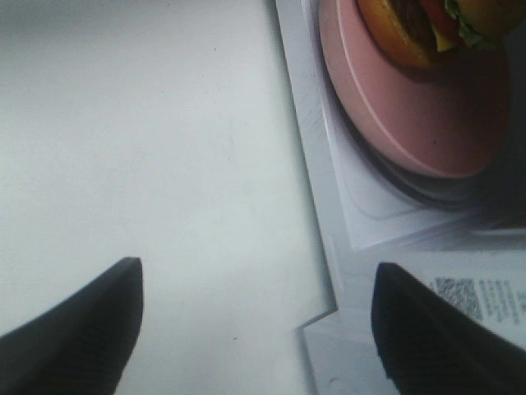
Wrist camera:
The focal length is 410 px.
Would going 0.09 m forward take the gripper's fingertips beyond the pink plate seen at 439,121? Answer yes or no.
No
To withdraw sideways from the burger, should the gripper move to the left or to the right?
Left
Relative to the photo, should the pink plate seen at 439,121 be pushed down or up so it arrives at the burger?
Up
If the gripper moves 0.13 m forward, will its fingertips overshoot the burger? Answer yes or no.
No
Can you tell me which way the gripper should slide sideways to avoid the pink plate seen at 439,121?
Left
